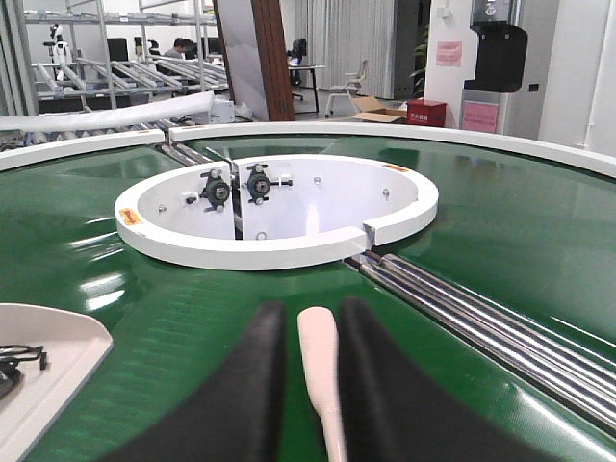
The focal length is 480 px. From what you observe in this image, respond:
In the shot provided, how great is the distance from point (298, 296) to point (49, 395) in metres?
0.30

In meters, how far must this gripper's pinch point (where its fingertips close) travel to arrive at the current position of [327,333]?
0.36

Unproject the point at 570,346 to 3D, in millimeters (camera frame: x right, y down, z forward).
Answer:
(294, 148, 541)

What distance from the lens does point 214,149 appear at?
151.6 centimetres

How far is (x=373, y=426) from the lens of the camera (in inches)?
2.74

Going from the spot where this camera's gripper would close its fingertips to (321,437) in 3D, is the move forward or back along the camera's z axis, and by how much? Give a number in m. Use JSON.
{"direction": "forward", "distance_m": 0.301}

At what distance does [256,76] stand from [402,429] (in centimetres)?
222.5

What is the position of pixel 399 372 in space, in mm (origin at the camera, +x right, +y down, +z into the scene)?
(16, 28, 86)

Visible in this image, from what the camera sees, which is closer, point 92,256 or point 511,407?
point 511,407

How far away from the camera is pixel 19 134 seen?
6.059 ft

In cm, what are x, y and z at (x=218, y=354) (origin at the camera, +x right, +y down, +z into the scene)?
(-10.1, 15.5, 53.2)

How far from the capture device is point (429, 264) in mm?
742

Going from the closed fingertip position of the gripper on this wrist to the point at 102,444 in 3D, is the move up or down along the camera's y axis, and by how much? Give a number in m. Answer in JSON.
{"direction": "down", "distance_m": 0.169}

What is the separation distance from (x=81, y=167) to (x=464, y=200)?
990mm

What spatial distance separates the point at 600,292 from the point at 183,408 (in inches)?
28.30

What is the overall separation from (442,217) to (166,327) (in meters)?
0.58

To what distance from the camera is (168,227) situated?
1032mm

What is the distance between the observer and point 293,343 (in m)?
0.55

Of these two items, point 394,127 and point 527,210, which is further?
point 394,127

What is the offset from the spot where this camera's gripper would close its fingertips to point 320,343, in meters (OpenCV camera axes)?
(0.012, 0.092, 0.335)

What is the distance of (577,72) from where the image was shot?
3.25 meters

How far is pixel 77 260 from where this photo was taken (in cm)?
75.5

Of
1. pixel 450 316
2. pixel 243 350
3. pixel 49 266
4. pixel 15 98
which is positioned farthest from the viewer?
pixel 15 98

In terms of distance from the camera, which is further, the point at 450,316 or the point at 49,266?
the point at 49,266

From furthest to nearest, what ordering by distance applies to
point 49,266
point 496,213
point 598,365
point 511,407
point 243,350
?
point 496,213 > point 49,266 > point 598,365 > point 511,407 > point 243,350

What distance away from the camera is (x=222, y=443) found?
0.200 ft

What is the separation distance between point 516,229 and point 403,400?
86.8 cm
